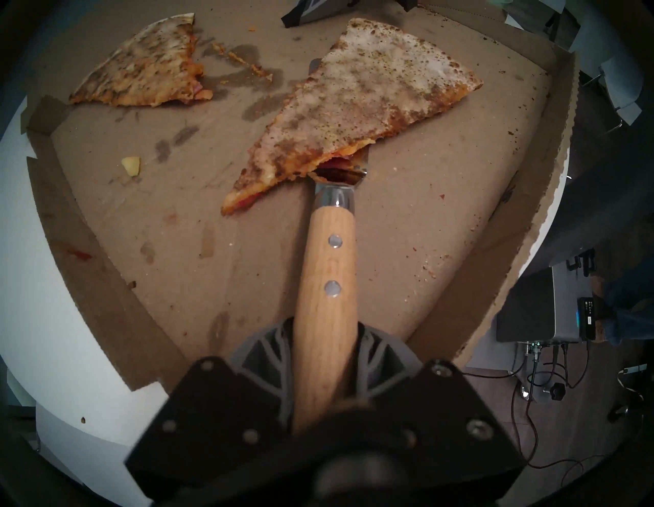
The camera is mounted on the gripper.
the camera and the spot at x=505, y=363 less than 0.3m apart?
No.
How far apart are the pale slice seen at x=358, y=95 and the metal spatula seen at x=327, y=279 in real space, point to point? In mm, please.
135mm or so.
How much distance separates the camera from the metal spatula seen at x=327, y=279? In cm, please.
Maybe 10.9cm.
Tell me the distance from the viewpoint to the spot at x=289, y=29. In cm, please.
About 22.5cm from the camera.
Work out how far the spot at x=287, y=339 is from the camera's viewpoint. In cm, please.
Roughly 10.2cm.
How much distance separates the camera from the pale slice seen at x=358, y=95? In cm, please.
It's 16.4cm away.
